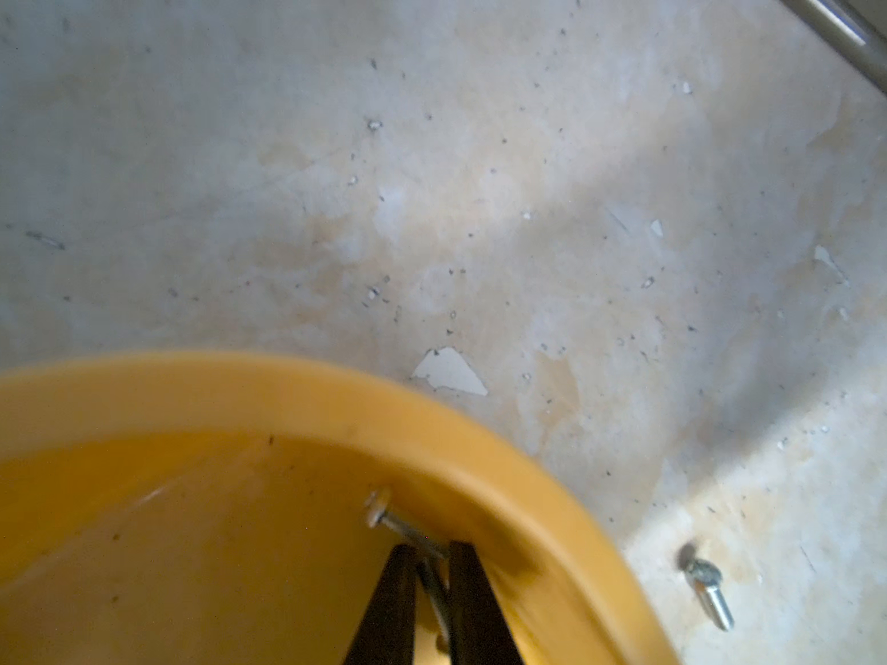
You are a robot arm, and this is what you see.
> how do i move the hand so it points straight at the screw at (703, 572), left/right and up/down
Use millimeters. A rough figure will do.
right: 75 / down: 20
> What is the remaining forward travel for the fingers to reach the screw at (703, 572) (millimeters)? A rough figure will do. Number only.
10
